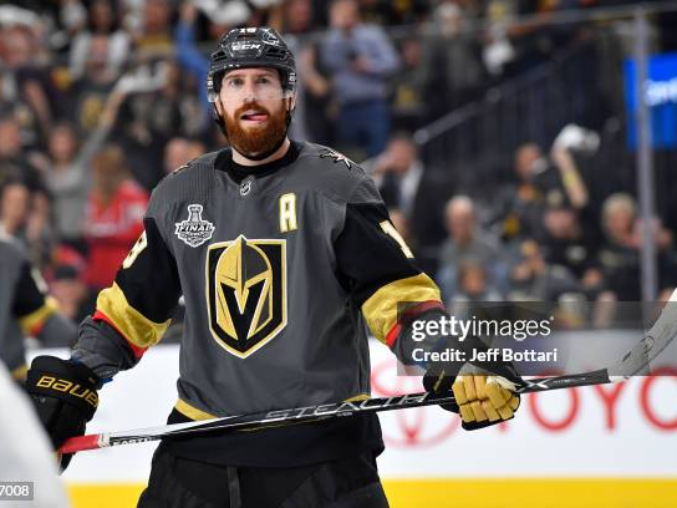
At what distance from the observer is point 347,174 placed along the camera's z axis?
5.83 m

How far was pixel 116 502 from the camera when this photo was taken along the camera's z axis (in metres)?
10.6

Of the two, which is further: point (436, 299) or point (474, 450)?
point (474, 450)

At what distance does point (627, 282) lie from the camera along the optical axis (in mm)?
12301

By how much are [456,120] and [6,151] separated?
2.77 m

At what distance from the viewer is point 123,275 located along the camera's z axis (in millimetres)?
6073

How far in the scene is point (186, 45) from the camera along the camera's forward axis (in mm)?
14091

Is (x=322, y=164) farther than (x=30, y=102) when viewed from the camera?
No

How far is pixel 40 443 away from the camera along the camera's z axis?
130 inches

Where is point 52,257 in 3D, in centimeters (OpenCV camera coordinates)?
(-156, 2, 1371)

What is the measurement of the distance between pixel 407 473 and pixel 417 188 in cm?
298

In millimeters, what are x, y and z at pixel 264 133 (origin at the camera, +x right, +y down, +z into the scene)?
(-173, -281, 5861)

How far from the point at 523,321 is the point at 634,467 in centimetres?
417

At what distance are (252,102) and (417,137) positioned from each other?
23.7 ft

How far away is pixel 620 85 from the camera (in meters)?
12.4

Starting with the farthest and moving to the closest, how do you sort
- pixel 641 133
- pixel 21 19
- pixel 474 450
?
pixel 21 19
pixel 641 133
pixel 474 450

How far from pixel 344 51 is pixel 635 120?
72.2 inches

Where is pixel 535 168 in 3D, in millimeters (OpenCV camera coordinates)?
(998, -431, 12687)

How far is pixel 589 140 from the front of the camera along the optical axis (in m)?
12.5

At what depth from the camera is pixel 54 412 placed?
5.85 metres

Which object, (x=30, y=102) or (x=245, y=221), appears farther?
(x=30, y=102)

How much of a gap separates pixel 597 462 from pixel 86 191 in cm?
471

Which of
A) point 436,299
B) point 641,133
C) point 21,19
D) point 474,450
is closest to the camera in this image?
point 436,299
